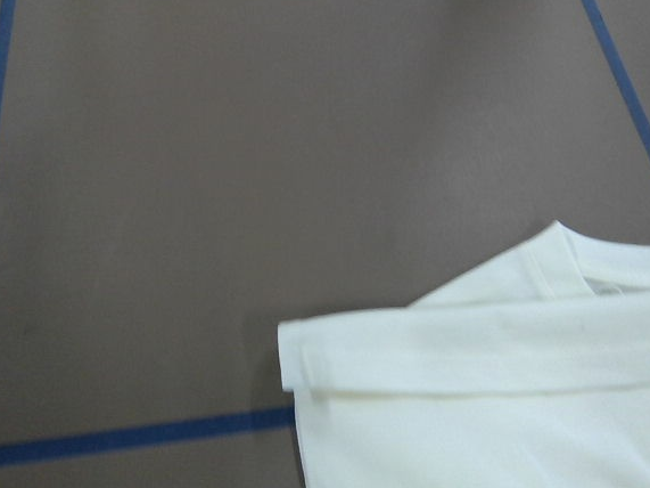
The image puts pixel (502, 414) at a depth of 259 millimeters.
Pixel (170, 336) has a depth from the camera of 272 millimeters.
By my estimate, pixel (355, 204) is 303 millimeters from the camera.
